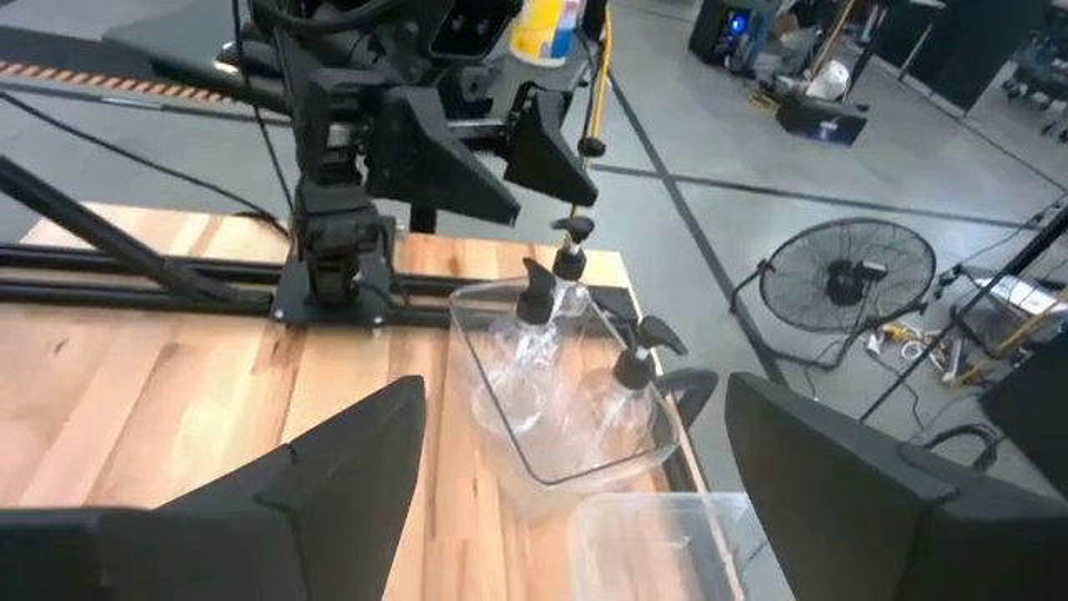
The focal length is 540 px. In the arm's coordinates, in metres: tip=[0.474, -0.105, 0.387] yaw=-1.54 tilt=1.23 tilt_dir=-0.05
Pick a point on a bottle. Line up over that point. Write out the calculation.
Bottle: pixel (569, 264)
Going straight down, the gripper lands: below the picture
Error right in the picture ≈ 0.074 m
Error up in the picture ≈ 0.352 m
Picture right, in the arm's axes = (cos(yaw), sin(yaw)) = (cos(-1.54), sin(-1.54)) = (0.031, -1.000)
Picture up, in the arm's axes = (-sin(yaw), cos(yaw)) = (1.000, 0.031)
Move = error right * picture right + error up * picture up = 0.074 * (0.031, -1.000) + 0.352 * (1.000, 0.031) = (0.354, -0.063) m
New position = tip + move = (0.474, -0.105) + (0.354, -0.063) = (0.828, -0.168) m
Length of the move = sqrt(0.354^2 + (-0.063)^2) = 0.360 m
Lined up before moving (within 0.02 m)? 0.360 >= 0.02, so no
